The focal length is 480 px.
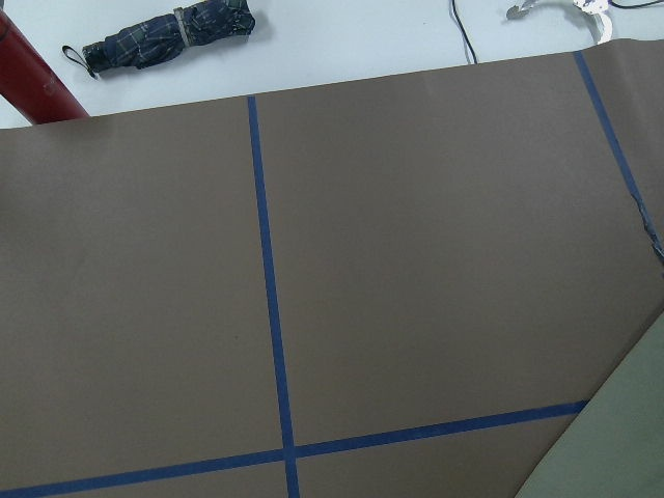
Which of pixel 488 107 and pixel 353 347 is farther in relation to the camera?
pixel 488 107

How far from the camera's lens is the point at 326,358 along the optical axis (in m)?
0.468

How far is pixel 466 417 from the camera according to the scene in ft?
1.465

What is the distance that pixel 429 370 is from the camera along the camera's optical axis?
0.461 meters

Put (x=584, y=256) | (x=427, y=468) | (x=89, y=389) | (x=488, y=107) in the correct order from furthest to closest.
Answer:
(x=488, y=107)
(x=584, y=256)
(x=89, y=389)
(x=427, y=468)

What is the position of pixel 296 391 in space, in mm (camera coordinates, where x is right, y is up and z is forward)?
(-34, -133, 458)

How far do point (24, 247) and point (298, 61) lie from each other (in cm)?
44.1

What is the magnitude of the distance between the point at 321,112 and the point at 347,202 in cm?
12.0

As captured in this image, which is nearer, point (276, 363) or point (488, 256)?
point (276, 363)

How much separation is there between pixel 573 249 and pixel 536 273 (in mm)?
48

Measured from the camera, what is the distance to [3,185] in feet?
1.773

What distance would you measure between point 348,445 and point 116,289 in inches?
10.98

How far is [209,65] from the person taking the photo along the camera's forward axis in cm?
71.6

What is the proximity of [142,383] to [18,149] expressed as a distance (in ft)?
1.042

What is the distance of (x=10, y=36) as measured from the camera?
49.3 cm

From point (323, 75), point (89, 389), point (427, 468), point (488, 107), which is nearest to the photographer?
point (427, 468)

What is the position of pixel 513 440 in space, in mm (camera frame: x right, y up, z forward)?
(164, -172, 439)

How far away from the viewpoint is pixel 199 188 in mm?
533

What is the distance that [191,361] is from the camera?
470 millimetres

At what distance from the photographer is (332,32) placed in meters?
0.733

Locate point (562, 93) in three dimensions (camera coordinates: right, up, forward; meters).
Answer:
(0.270, 0.185, 0.564)

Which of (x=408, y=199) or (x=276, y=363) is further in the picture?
(x=408, y=199)

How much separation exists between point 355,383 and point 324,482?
9.1 cm
